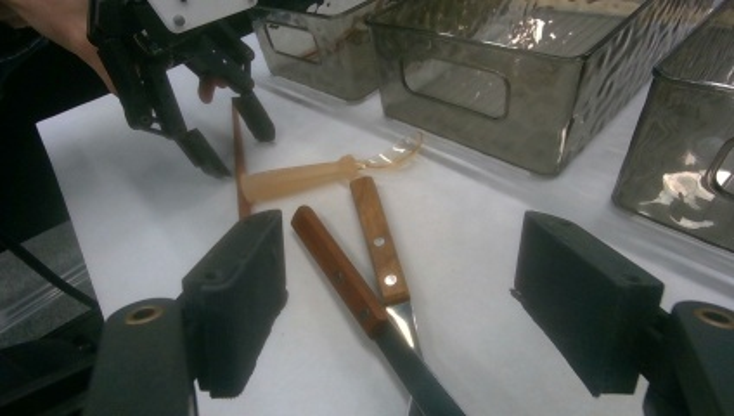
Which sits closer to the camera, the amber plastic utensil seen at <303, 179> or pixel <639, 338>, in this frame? Pixel <639, 338>
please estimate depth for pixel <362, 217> 22.0 cm
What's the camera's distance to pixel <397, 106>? 29.5 cm
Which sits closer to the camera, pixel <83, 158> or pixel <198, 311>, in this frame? Pixel <198, 311>
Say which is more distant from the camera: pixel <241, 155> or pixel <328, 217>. Pixel <241, 155>
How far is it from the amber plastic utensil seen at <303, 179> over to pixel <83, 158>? 24.2 cm
